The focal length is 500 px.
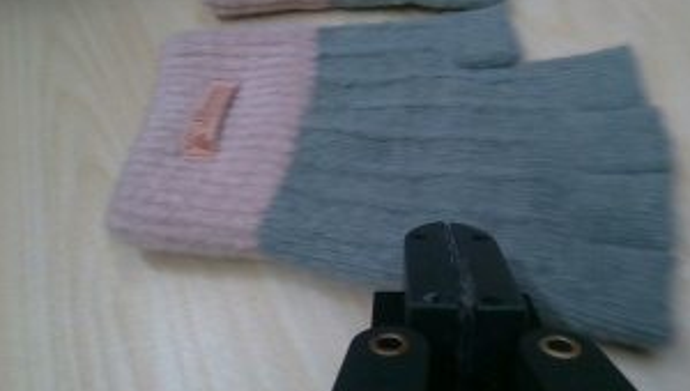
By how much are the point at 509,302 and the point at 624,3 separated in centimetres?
14.5

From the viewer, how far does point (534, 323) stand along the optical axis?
0.252 feet

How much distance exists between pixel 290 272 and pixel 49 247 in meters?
0.080

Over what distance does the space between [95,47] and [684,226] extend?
220 mm

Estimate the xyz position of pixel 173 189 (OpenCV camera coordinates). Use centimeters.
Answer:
(-5.0, -0.1, 15.4)

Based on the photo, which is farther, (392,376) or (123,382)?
(123,382)

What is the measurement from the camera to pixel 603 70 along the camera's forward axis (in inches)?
5.89

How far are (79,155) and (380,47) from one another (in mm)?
110

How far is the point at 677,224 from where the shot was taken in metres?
0.121

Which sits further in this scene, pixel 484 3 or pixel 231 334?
pixel 484 3

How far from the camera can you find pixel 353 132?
0.151 metres

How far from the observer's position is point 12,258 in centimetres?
16.3

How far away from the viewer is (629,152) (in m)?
0.131

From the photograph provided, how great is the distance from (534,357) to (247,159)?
0.111 m

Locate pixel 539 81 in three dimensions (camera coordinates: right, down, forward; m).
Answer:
(0.060, -0.035, 0.151)

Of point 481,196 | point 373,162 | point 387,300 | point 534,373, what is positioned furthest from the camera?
point 373,162

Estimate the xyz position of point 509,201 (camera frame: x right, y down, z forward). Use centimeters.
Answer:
(3.9, 0.1, 11.6)

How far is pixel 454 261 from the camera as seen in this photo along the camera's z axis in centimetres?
8.4

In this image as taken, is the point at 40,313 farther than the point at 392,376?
Yes

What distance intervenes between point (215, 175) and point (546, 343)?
0.113 meters

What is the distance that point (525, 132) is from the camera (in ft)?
0.461

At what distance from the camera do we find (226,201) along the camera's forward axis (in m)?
0.148

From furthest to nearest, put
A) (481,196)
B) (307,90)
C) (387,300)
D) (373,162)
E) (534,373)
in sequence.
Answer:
(307,90), (373,162), (481,196), (387,300), (534,373)
